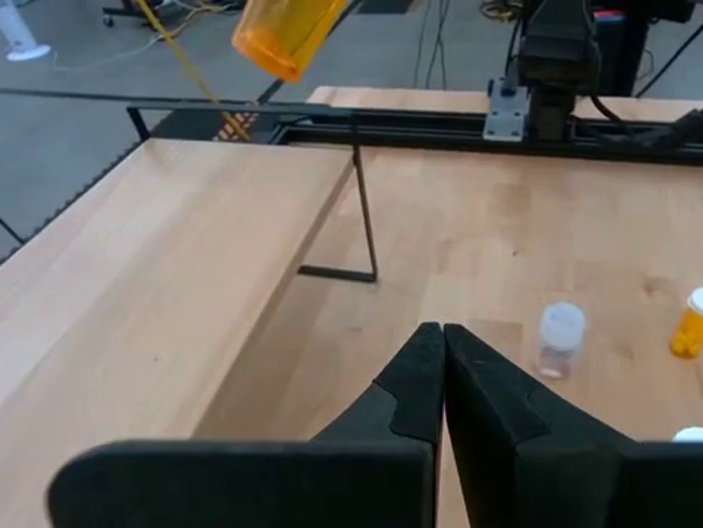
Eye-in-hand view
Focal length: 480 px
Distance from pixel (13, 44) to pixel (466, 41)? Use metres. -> 3.25 m
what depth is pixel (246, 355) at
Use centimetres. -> 26 cm
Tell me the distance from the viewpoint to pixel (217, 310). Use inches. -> 11 in
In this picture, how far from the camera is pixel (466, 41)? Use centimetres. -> 302 cm
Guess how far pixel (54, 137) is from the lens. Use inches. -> 107 in
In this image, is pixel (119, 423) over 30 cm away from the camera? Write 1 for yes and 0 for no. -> 0
